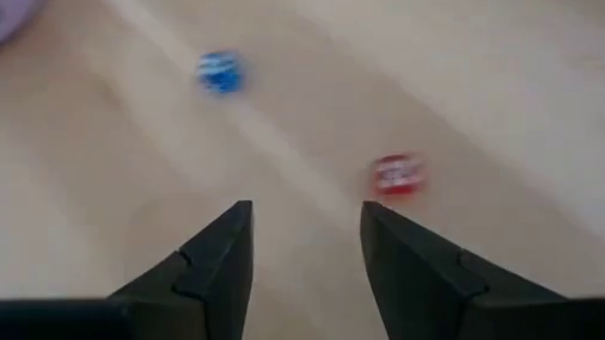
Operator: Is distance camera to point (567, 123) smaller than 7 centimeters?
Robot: no
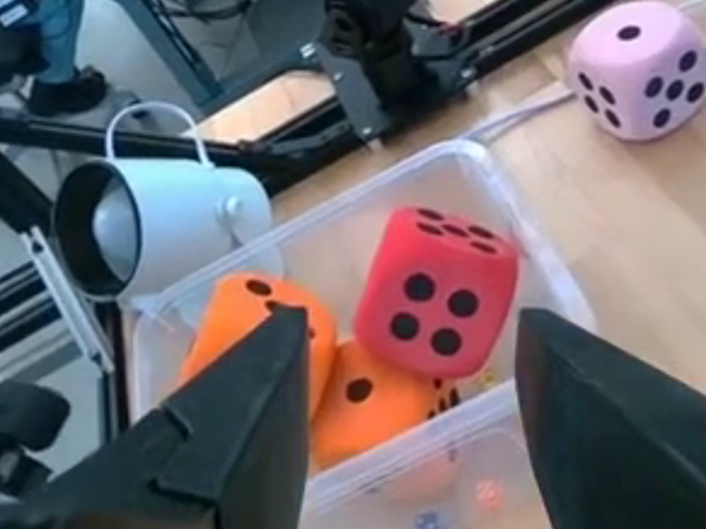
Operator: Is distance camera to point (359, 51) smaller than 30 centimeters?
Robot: no
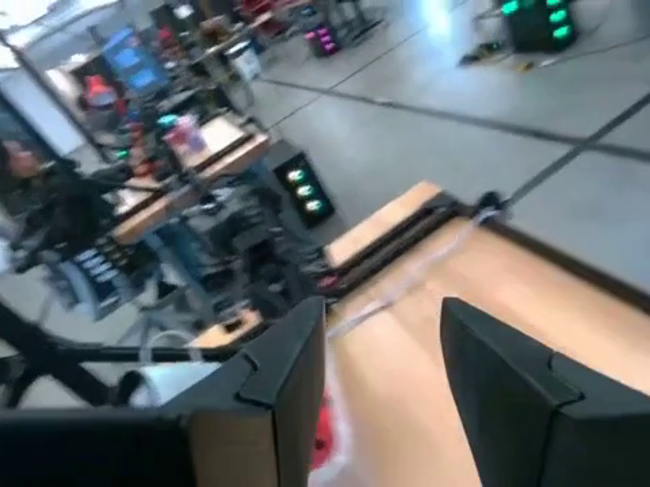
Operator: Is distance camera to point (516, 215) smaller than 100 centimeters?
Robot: no
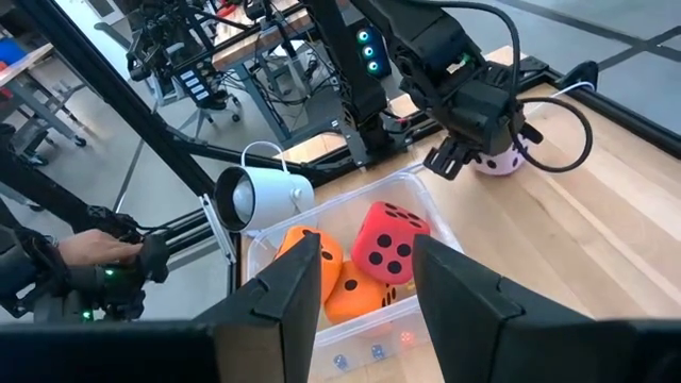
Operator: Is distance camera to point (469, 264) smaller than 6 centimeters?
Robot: no
